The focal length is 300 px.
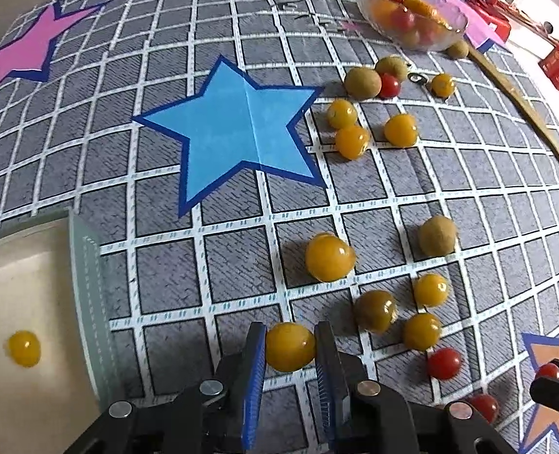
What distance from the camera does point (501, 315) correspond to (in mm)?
159

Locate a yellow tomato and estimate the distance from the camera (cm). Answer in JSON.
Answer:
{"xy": [289, 345], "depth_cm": 10.7}

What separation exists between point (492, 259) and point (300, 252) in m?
0.14

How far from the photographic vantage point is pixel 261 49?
0.22 m

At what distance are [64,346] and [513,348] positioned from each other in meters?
0.29

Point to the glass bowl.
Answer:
(414, 19)

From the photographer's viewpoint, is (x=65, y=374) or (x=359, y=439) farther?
(x=65, y=374)

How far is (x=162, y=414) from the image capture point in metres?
0.07

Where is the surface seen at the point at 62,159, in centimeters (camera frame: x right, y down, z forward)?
(-15.2, -5.1, 16.7)

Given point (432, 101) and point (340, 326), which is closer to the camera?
point (340, 326)

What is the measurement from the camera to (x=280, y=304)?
15.0 centimetres

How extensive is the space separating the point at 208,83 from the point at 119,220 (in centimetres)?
11.6

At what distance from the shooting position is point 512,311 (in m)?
0.16

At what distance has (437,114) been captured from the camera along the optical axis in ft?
0.70

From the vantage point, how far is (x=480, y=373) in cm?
14.3

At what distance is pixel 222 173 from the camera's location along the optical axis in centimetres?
17.3

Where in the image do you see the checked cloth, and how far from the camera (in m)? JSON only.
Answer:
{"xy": [385, 194], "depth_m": 0.179}

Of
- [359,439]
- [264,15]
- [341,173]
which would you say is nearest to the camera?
[359,439]

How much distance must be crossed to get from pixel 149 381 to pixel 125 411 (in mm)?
77

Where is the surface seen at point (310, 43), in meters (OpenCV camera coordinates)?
(0.025, -0.161, 0.226)
